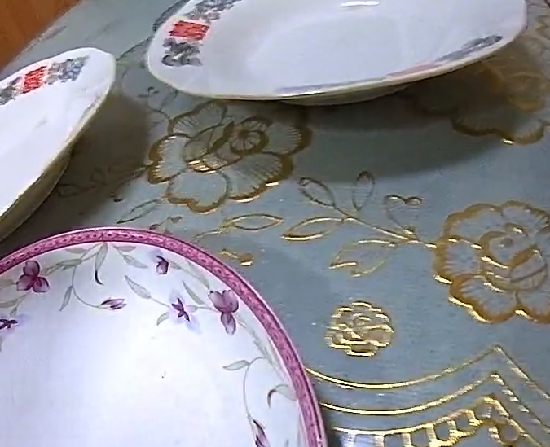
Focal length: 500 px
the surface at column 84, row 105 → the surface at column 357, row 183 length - 20 centimetres.
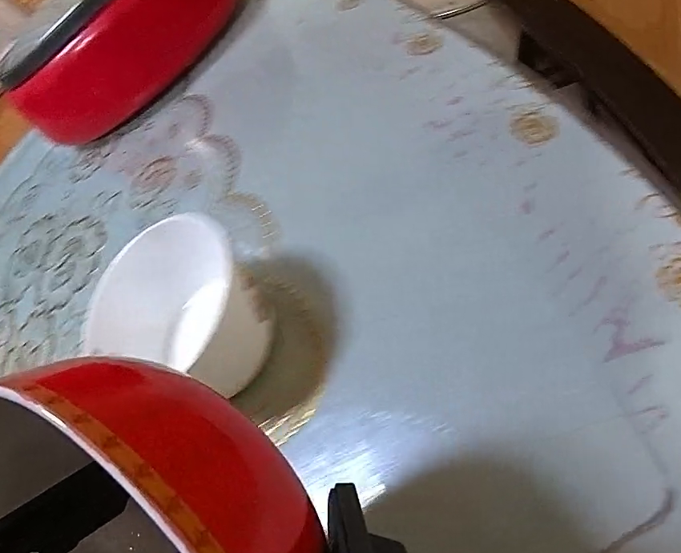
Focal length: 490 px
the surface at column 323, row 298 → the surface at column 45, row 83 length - 41 centimetres.
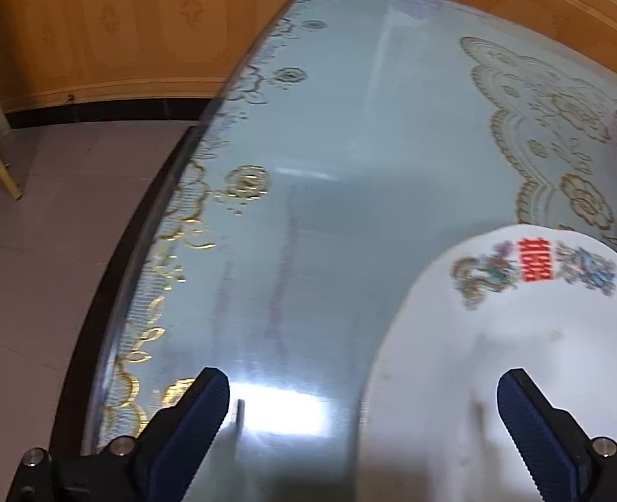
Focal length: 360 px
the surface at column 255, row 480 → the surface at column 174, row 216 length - 13 centimetres.
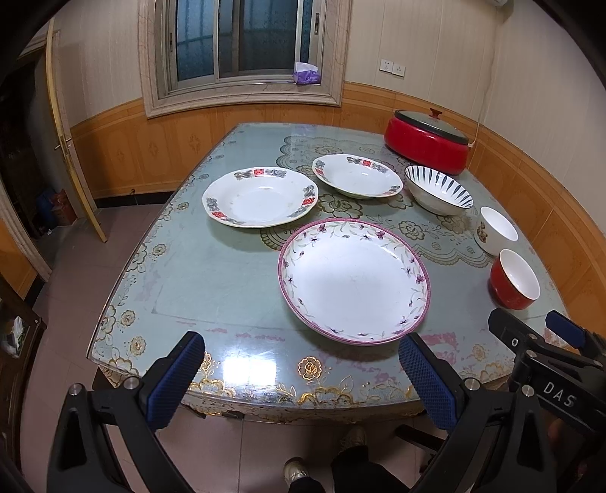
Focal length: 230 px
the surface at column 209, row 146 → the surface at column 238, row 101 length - 40 centimetres.
